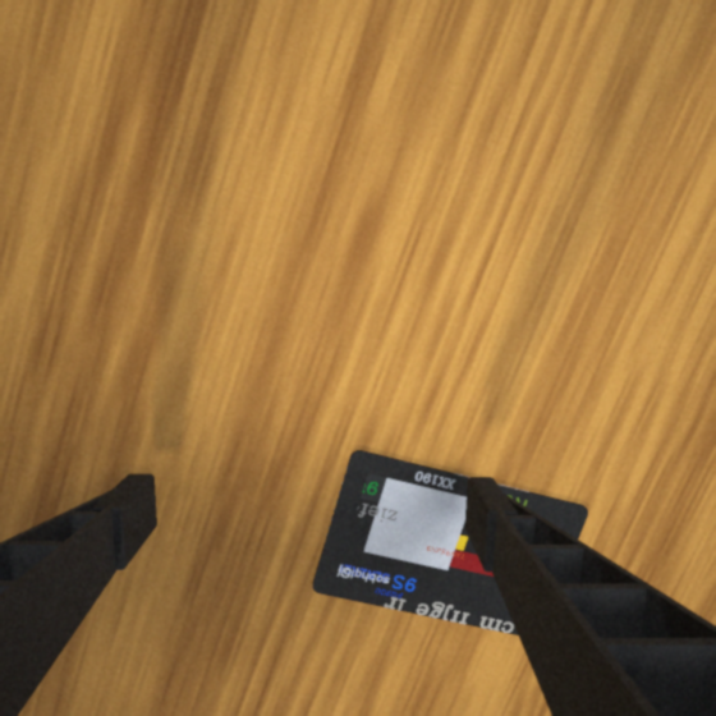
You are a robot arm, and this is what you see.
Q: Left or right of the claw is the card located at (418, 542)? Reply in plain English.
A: With respect to the fingers, the card located at (418, 542) is located on the right.
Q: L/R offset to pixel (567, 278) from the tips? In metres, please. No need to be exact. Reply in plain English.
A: Measured left/right from the fingertips, pixel (567, 278) sits 0.08 m to the right.
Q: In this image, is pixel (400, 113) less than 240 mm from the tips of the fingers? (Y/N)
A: Y.
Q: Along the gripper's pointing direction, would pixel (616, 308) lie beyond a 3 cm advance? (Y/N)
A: N.
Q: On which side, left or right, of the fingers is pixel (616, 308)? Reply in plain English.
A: Pixel (616, 308) is positioned to the gripper's right.
